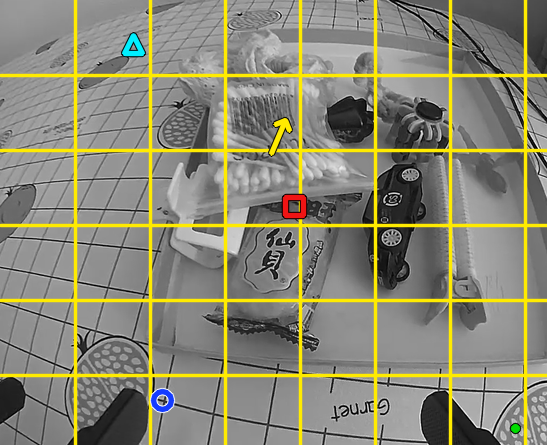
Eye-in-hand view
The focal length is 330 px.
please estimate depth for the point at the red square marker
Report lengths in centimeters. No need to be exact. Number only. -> 17
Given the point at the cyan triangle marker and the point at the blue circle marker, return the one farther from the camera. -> point at the cyan triangle marker
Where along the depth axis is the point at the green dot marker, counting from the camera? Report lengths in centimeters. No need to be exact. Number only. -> 12
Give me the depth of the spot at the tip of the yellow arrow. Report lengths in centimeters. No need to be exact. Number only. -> 17
